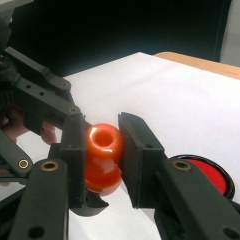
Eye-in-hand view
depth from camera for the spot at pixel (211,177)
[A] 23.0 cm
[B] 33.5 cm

A

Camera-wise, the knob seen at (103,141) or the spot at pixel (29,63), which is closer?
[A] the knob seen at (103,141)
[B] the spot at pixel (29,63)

A

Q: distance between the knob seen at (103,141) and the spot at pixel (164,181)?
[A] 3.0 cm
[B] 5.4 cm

A

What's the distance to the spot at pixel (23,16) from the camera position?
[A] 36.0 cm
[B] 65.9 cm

B

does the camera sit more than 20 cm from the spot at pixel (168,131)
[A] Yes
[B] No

A

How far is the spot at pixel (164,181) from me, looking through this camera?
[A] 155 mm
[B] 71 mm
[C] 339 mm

B

